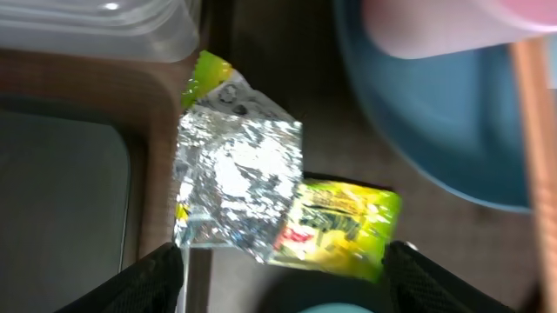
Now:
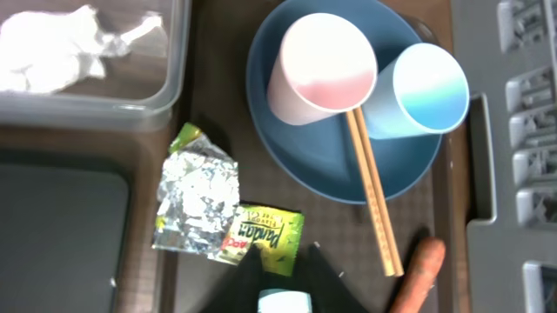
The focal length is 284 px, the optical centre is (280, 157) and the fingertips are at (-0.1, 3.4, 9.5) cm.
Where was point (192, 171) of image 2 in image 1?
[226, 133]
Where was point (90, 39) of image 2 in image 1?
out of view
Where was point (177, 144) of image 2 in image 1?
[195, 89]
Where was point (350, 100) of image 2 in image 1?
out of view
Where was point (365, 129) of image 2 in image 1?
[544, 70]
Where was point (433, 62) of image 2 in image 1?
out of view
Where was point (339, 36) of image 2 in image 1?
out of view
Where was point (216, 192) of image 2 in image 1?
[266, 162]
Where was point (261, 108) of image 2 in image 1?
[355, 33]
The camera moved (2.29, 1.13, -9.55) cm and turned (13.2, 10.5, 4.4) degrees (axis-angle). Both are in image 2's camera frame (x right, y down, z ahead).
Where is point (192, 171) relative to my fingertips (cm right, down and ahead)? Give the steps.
In image 1: (226, 133)
Lens distortion: small
With the camera's turn undone = (226, 133) rotated by (-13.2, -10.5, -4.4) degrees = (169, 206)
Disparity in y = 206 - 171 = 35 px
Pixels from centre = 206 - 157 = 49 px
Depth = (focal length · move down - pixels from centre · move ahead) / disparity = (284 · 1.13 - 49 · (-9.55)) / 35 = (320.92 - (-467.95)) / 35 = 788.87 / 35 = 22.5 cm
Right of the camera = (x - centre x) · depth / focal length = (192 - 280) · 22.5 / 284 = -7.0 cm
Down from the camera = (y - centre y) · depth / focal length = (171 - 157) · 22.5 / 284 = 1.1 cm
From the fingertips = (right, down, depth) - fingertips = (-7.0, 1.1, 22.5) - (-0.1, 3.4, 9.5) = (-6.9, -2.3, 13.0) cm
If I closed now, would that point be between the fingertips? no
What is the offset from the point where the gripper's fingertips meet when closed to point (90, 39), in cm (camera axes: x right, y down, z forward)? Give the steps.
In image 1: out of view, so can't triangulate
Estimated depth ≈ 22.9 cm
Right of the camera ≈ -15.5 cm
Down from the camera ≈ -9.6 cm
From the fingertips = (right, down, depth) - fingertips = (-15.5, -9.6, 22.9) - (-0.1, 3.4, 9.5) = (-15.4, -13.0, 13.4) cm
If I closed now, would that point be between the fingertips? no
